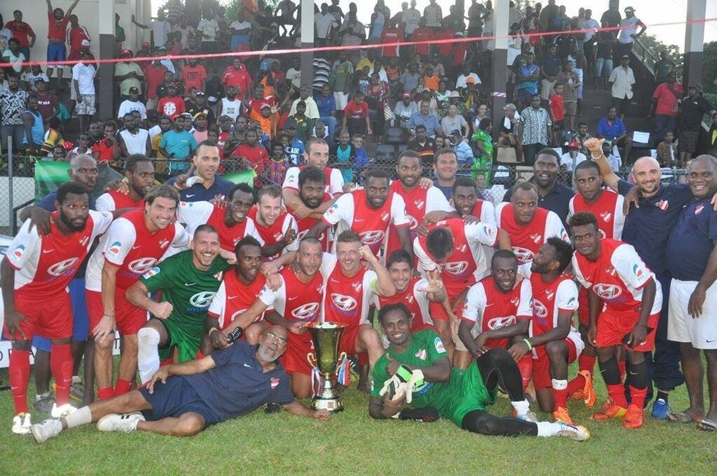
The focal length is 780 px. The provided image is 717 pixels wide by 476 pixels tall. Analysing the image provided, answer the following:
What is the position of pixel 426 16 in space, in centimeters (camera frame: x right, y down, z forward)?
(183, -594, 2103)

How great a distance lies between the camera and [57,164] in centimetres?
1180

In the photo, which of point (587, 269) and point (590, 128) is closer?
point (587, 269)

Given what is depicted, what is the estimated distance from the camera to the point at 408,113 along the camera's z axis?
56.2 ft

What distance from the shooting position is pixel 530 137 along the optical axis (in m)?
16.8

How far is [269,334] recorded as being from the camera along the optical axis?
6.49m

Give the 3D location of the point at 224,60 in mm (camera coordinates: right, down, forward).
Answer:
(-3304, -4388, 19344)

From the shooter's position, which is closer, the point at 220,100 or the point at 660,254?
the point at 660,254

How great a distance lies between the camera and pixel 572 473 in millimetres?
5383

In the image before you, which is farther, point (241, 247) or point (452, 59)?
point (452, 59)

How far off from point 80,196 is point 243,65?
1225cm

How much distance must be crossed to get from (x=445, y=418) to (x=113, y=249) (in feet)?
10.1

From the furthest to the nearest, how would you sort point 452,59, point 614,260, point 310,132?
point 452,59
point 310,132
point 614,260

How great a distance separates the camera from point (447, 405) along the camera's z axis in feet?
21.5

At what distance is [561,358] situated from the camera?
6766 millimetres

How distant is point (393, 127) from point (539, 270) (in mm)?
9934

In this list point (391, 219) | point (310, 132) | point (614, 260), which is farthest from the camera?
point (310, 132)

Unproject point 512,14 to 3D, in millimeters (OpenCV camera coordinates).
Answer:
(4733, -6897, 24156)

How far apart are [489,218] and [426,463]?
2848 mm

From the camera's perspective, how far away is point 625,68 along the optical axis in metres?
20.0

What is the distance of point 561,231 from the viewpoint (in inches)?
290

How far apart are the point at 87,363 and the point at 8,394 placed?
3.21 ft

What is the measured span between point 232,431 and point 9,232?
788cm
